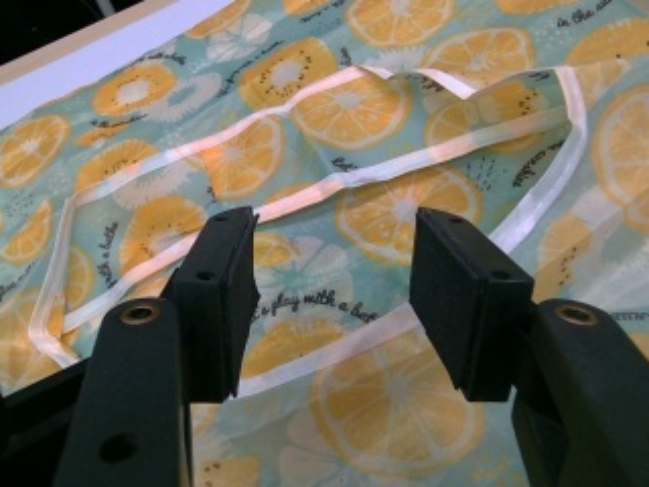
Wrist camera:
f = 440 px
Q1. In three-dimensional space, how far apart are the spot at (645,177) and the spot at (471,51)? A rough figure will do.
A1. About 9 cm apart.

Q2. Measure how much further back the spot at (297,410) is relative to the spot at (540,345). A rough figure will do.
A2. By about 6 cm.

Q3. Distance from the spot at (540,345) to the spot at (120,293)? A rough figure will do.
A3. About 16 cm, straight-line.

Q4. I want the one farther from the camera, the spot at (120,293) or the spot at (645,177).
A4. Looks like the spot at (120,293).

